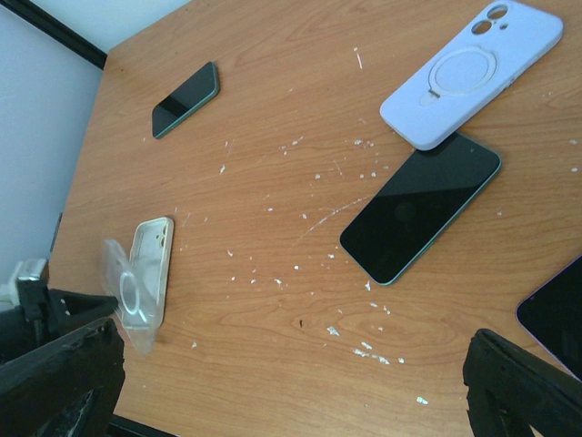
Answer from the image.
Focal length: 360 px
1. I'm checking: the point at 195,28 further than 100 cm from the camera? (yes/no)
No
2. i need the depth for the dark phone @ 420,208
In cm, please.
31.1 cm
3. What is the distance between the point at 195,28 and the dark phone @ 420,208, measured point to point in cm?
53.8 cm
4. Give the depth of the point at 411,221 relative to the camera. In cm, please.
31.1 cm
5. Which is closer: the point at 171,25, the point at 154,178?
The point at 154,178
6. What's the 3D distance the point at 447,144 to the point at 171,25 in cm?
60.8 cm
